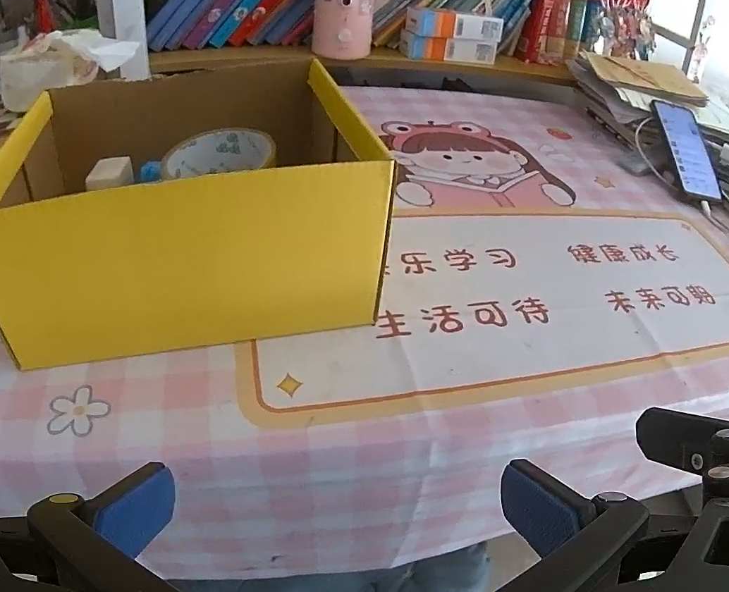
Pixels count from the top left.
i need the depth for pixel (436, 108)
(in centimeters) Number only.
69.1
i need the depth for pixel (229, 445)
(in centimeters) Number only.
26.7
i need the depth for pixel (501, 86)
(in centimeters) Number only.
82.5
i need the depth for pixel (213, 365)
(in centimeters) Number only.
30.8
